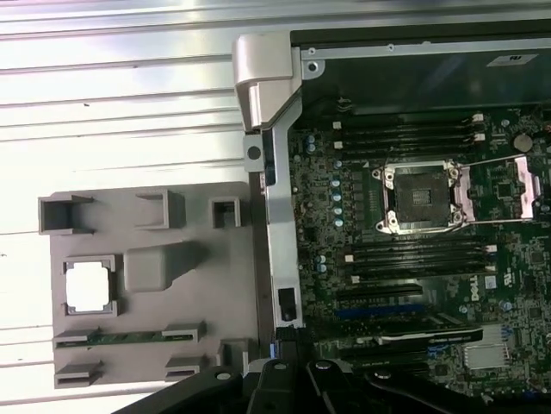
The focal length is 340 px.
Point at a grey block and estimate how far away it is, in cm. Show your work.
Location: (58, 210)
Opposite edges: (65, 195), (65, 235)
Size in pixels = 235 − 195 = 40 px
True size ≈ 3.8 cm
Depth = focal length × true size / size in pixels = 340 × 3.8 / 40 = 32.3 cm
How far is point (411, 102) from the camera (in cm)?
33.6
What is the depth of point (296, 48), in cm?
21.2
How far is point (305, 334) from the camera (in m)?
0.15
